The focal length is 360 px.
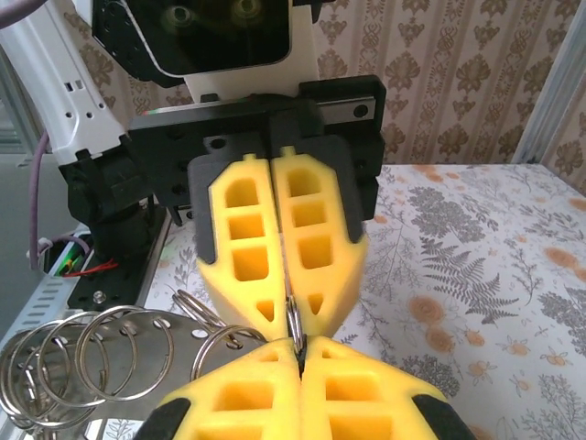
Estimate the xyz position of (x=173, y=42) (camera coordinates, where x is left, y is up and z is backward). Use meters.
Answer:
(0.037, 0.053, -0.106)

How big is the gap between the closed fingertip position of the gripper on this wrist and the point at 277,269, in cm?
2.6

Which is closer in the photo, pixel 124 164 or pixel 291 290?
pixel 291 290

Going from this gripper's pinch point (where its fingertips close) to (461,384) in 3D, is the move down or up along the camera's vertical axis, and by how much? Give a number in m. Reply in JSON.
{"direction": "down", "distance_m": 0.122}

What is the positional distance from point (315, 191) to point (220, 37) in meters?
0.057

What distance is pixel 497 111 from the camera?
740mm

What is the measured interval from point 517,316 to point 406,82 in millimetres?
472

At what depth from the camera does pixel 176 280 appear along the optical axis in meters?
0.434

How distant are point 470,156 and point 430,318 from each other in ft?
1.736

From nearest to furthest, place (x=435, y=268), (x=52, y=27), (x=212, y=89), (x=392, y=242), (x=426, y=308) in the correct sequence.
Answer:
(x=212, y=89) < (x=52, y=27) < (x=426, y=308) < (x=435, y=268) < (x=392, y=242)

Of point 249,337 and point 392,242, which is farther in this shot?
point 392,242

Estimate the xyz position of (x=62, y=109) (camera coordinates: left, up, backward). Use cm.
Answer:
(22.7, 10.7, -34.5)

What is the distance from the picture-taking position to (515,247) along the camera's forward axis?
50.8 cm

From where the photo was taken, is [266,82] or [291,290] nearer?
[291,290]

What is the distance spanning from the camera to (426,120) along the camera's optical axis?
738 millimetres

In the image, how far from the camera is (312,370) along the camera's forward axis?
72 millimetres

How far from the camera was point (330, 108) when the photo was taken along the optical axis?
0.146 m

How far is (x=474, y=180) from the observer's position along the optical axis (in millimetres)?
664

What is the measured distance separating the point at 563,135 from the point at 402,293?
0.572 meters

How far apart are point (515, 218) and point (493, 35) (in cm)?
34.8

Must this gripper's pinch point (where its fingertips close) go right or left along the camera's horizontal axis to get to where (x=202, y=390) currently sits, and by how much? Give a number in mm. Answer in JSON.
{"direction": "left", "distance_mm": 18}

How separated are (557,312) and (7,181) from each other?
0.840 m

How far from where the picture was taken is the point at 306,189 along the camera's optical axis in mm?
126

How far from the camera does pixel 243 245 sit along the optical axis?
0.360 ft

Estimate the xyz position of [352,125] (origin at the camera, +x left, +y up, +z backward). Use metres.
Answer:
(-0.024, 0.040, -0.153)

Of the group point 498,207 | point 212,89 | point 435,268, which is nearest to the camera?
point 212,89

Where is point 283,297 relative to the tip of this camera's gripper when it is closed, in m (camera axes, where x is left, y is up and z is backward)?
(0.005, 0.013, -0.011)
